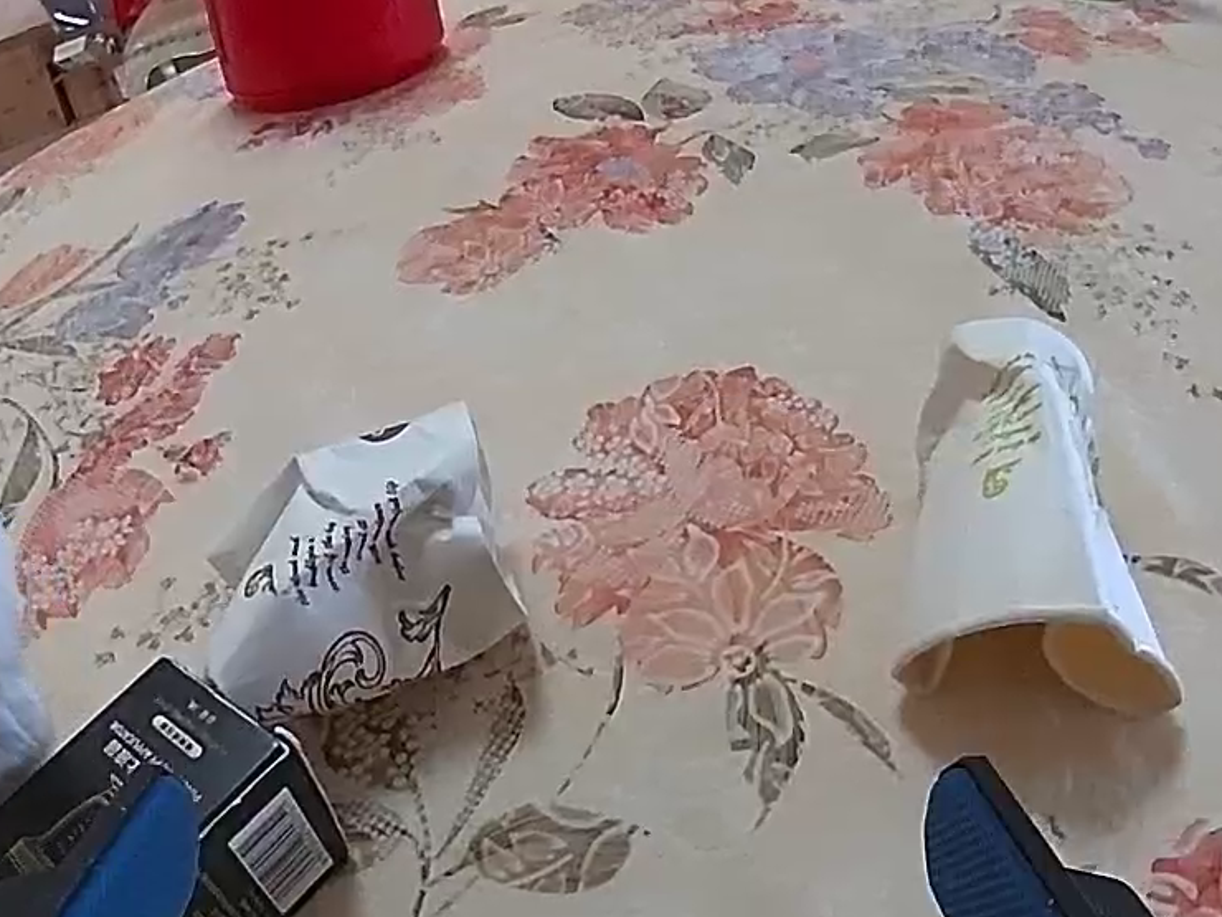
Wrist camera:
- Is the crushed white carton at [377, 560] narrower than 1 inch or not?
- no
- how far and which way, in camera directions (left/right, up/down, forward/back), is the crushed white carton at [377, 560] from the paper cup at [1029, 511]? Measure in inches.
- left: 5.0 inches, down: 0.4 inches, forward: 0.6 inches
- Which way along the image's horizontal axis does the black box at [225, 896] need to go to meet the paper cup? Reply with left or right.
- right
